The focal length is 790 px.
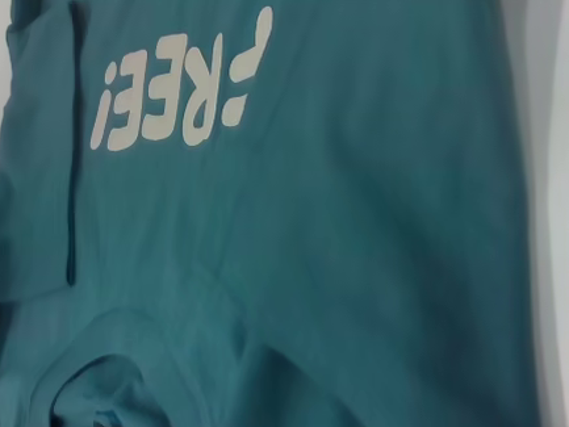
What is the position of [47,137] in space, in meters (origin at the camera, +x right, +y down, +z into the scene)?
(-0.152, -0.049, 0.509)

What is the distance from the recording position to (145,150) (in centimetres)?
40.9

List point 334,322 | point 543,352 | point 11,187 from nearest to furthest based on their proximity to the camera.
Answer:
point 543,352
point 334,322
point 11,187

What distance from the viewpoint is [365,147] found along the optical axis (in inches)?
10.66

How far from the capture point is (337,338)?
0.262 meters

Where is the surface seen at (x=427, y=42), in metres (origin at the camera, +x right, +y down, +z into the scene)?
(0.045, -0.054, 0.257)

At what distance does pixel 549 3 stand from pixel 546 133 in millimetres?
38

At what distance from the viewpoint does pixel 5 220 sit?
53.7cm

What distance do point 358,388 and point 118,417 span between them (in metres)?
0.171

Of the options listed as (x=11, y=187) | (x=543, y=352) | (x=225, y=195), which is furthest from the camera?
(x=11, y=187)

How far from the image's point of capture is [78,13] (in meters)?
0.509

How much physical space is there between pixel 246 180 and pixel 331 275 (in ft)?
0.243

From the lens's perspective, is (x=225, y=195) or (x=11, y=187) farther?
(x=11, y=187)

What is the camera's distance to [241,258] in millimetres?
319

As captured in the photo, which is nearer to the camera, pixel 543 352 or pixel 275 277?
pixel 543 352

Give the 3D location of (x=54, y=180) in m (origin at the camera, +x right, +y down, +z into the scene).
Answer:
(-0.143, -0.020, 0.490)

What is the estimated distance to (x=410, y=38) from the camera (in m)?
0.264

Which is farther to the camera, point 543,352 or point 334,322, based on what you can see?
point 334,322

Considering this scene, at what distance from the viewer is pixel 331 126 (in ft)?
0.940

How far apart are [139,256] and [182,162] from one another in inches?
2.18

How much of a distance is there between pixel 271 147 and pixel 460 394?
0.130 meters

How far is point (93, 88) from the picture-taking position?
1.556ft

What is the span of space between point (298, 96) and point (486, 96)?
89 millimetres
